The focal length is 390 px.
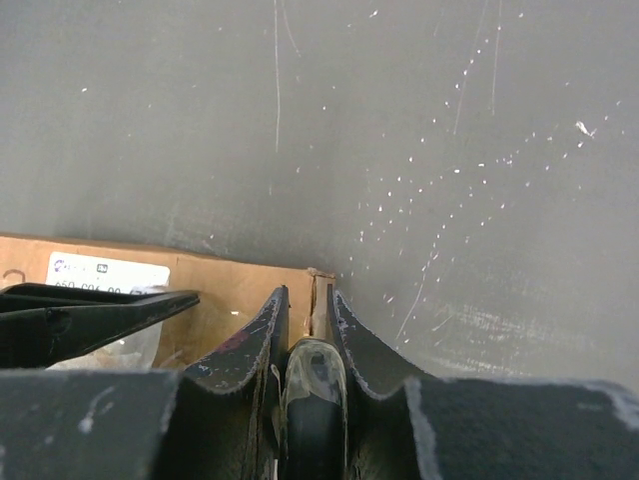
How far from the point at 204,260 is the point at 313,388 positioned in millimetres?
125

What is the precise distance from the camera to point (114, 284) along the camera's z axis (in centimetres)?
21.0

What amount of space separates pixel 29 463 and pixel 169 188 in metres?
0.286

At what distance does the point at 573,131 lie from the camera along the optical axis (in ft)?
0.812

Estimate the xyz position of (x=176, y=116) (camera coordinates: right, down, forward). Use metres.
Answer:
(-0.110, -0.098, 0.300)

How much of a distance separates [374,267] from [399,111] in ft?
0.356

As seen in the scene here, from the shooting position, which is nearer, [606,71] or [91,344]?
[91,344]

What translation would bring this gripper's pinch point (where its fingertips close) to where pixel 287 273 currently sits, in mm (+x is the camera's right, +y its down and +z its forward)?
(-12, -5, 47)

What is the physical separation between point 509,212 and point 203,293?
0.634 feet

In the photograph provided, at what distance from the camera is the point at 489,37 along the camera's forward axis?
263 millimetres

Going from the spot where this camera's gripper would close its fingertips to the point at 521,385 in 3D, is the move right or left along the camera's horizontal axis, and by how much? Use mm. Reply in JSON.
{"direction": "right", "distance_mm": 21}

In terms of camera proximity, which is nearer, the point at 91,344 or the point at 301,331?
the point at 91,344

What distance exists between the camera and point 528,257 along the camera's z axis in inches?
9.62

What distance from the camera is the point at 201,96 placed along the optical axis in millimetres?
298

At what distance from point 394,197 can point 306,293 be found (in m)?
0.106

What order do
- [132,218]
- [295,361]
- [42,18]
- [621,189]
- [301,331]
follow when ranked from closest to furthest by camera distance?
[295,361]
[301,331]
[621,189]
[132,218]
[42,18]

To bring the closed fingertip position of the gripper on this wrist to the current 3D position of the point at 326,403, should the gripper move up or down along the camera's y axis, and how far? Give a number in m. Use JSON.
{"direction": "down", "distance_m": 0.019}

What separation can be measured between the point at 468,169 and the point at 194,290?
0.612ft

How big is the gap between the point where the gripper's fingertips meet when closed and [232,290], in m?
0.065

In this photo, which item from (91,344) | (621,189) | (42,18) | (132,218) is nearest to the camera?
(91,344)

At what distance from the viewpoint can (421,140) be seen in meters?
0.264

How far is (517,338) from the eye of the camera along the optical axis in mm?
240

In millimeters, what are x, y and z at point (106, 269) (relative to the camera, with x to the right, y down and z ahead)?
(-116, 14, 212)

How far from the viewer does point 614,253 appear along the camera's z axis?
236mm

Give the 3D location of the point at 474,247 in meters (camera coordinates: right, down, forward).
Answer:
(0.100, 0.003, 0.251)

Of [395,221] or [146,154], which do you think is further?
[146,154]

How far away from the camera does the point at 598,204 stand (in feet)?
0.789
